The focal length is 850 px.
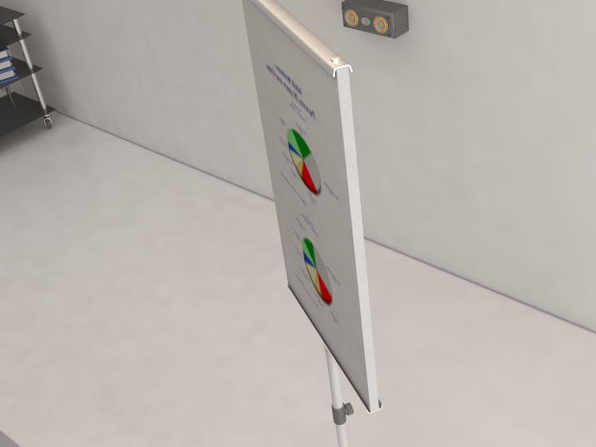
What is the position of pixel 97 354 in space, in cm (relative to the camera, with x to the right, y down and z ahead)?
(-101, 66, 432)

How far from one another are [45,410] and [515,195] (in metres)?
2.42

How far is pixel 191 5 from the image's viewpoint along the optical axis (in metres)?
4.89

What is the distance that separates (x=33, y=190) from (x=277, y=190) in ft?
11.5

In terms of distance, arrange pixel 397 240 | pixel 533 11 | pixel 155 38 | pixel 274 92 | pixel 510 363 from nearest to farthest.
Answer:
pixel 274 92 → pixel 533 11 → pixel 510 363 → pixel 397 240 → pixel 155 38

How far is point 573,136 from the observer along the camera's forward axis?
356 cm

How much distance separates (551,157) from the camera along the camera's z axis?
369 centimetres

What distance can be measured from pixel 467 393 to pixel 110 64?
3.37m

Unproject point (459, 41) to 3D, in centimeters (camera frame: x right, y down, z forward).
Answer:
(70, -79, 373)

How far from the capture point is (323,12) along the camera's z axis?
4.21 m

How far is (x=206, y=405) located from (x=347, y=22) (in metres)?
1.87

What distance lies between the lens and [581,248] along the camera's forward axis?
382 cm

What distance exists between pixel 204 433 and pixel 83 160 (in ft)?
9.19

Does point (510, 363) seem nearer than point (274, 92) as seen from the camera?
No

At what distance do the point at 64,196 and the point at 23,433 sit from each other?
2053mm

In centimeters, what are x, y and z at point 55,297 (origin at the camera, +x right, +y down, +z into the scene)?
(-133, 41, 474)

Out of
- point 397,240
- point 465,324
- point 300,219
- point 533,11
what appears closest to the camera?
point 300,219

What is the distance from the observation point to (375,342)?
4137mm

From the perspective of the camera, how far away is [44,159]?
606 cm

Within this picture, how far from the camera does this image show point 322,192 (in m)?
2.19

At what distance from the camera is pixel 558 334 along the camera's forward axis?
13.2 feet

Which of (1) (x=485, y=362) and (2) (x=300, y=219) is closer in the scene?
(2) (x=300, y=219)
